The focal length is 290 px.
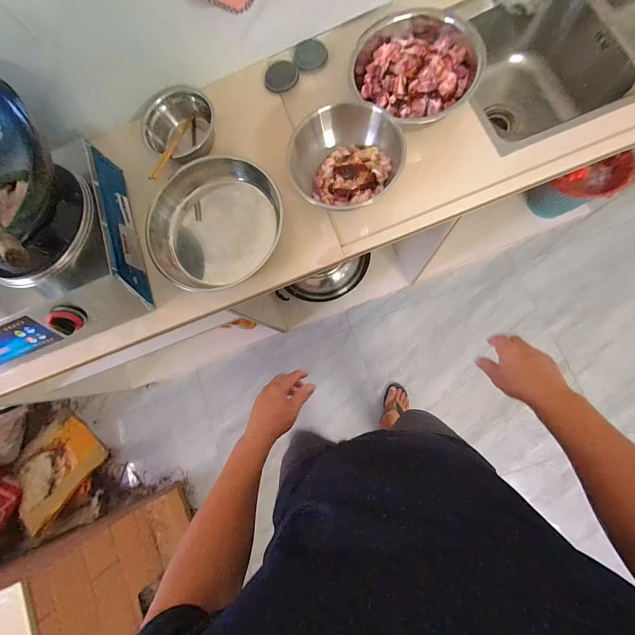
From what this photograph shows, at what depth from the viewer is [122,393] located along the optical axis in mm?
1434

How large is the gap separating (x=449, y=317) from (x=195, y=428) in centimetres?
129.7

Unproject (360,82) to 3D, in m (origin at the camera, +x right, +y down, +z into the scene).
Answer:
(0.094, -0.508, 0.622)

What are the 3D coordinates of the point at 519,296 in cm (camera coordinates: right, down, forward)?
(88.5, -9.3, 126.4)

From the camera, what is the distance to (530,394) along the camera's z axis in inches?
16.78

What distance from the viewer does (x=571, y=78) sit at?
712 millimetres

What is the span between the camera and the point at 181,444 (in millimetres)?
1408

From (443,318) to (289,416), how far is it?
1016 mm

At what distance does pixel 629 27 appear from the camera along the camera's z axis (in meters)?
0.752

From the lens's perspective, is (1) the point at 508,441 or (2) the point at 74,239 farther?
(1) the point at 508,441

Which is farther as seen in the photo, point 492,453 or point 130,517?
point 492,453

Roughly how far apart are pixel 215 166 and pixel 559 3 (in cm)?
87.1

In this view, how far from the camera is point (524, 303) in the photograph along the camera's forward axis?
1257mm

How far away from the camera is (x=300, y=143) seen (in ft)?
1.817

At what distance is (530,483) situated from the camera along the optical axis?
1141 mm

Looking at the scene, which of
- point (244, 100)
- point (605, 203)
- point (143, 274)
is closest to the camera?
point (143, 274)

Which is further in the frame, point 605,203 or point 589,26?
point 605,203

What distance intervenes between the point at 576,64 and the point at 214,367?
155.8 cm

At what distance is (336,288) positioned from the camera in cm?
130.1

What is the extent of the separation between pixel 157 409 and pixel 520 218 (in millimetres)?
1897

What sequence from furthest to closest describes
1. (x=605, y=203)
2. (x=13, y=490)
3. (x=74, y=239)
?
1. (x=13, y=490)
2. (x=605, y=203)
3. (x=74, y=239)

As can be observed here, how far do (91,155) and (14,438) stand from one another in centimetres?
153.2

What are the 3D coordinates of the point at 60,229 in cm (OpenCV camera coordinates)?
(-47.0, -16.1, 52.6)
